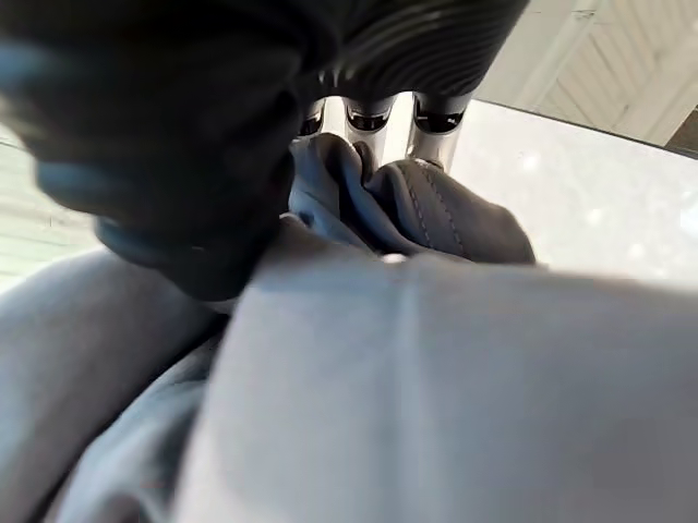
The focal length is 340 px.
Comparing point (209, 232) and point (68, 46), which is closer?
point (68, 46)

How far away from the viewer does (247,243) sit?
0.07 meters

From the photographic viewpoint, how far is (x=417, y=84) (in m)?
0.08

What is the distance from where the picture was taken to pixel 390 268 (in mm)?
65

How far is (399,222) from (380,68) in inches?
1.57

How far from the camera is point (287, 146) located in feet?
0.20

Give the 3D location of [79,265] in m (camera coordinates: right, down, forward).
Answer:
(-0.047, -0.002, 0.063)

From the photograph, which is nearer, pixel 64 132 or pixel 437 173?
pixel 64 132

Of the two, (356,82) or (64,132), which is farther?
(356,82)

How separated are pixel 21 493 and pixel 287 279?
6.6 cm

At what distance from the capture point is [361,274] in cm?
6.4

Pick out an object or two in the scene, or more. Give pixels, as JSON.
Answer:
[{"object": "grey cloth", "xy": [436, 328]}]

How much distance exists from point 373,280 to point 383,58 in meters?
0.05

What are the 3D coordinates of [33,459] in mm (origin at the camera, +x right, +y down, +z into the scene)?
(-51, 31, 58)

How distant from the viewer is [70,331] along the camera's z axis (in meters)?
0.06

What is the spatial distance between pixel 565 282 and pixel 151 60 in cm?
7.3

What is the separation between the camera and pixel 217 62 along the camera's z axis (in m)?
0.04

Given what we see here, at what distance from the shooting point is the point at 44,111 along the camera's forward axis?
0.134ft
